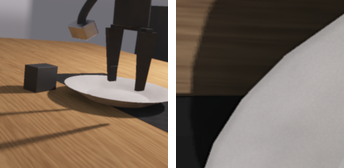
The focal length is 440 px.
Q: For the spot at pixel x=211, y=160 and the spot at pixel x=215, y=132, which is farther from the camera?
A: the spot at pixel x=215, y=132
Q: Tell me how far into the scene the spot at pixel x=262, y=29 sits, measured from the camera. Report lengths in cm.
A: 14.9 cm
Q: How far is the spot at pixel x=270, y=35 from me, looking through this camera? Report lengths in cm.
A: 15.0 cm
